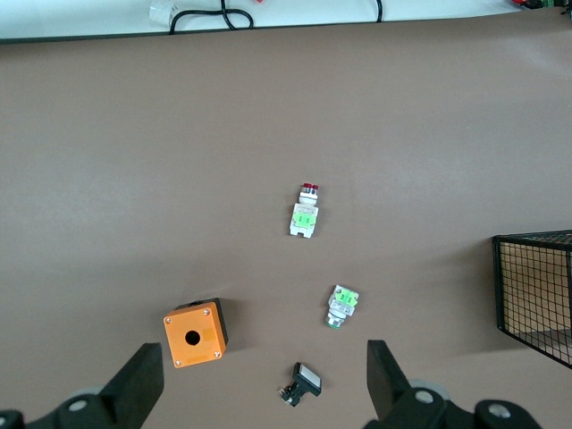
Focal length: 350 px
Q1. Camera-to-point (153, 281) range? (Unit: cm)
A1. About 55.9 cm.

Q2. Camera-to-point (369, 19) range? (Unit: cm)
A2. About 56.3 cm.

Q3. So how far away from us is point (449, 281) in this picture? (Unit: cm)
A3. About 56.7 cm.

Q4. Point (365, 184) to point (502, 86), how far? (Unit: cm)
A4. About 27.8 cm.

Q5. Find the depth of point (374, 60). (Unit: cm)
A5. About 55.7 cm.

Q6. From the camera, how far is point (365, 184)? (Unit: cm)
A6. About 56.1 cm.

